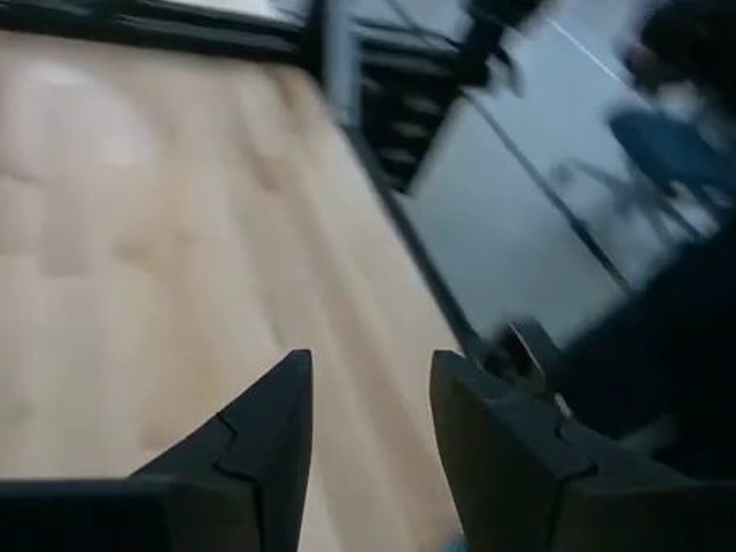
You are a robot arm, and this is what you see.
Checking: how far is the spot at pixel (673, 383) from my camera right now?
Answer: Approx. 34.3 cm
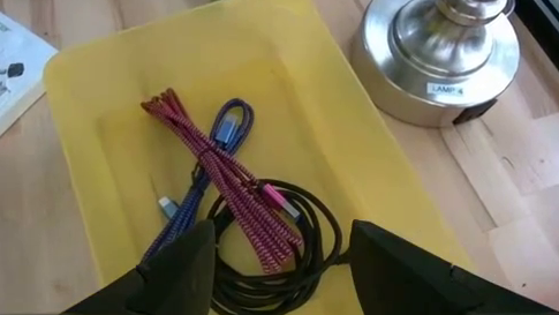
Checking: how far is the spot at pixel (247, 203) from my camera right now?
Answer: Approx. 24.2 cm
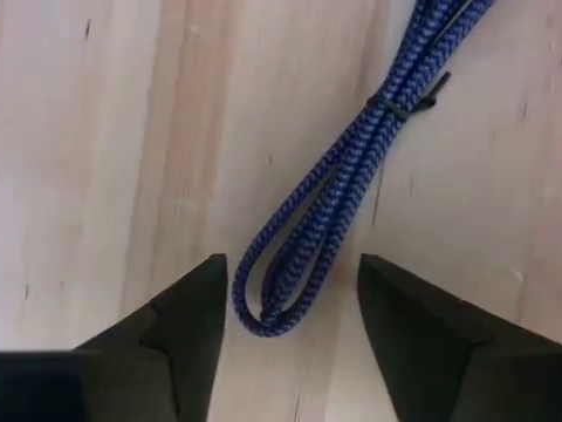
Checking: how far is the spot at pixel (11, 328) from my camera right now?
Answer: Approx. 12.4 cm
